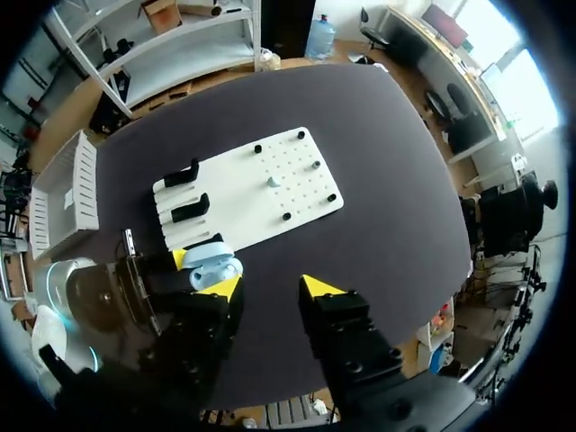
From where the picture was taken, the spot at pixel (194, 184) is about 29.1 centimetres away.
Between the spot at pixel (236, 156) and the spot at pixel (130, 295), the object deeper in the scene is the spot at pixel (236, 156).
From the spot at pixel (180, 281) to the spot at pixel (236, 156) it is 22.9 centimetres.
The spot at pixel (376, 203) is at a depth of 31.7 centimetres.
